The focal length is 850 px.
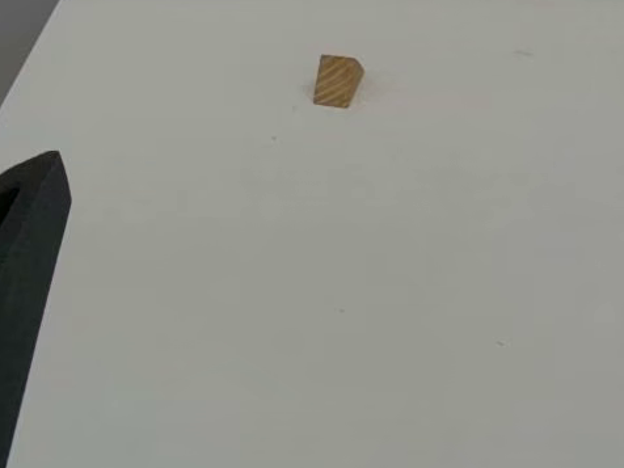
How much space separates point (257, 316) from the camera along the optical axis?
0.432m

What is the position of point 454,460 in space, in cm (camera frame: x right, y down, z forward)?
(6.1, 9.7, 36.4)

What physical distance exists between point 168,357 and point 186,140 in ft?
0.587

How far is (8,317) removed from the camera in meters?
0.096

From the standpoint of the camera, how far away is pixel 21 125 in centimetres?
56.7

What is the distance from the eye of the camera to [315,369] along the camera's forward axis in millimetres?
406

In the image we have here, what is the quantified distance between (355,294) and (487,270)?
0.072 metres

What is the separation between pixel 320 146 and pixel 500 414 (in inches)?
8.74

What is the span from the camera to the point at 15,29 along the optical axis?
78.3 centimetres

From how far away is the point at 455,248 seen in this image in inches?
18.18

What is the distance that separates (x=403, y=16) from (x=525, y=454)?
1.308 ft

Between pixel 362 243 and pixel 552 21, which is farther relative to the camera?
pixel 552 21

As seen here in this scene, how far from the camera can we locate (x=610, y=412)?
0.378 meters

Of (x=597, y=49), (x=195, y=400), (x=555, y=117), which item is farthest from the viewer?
(x=597, y=49)

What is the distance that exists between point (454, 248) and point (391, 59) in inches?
7.90

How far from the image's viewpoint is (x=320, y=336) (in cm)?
42.0

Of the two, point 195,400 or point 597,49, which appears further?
point 597,49

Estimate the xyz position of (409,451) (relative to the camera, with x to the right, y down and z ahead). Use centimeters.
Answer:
(4.3, 9.4, 36.9)

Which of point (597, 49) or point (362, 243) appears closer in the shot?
point (362, 243)

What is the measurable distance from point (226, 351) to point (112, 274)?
8.6cm

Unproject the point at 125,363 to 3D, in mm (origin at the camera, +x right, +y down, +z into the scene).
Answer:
(-90, 62, 413)

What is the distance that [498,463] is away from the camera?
362 mm

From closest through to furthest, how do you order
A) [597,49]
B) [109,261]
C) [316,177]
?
[109,261] < [316,177] < [597,49]
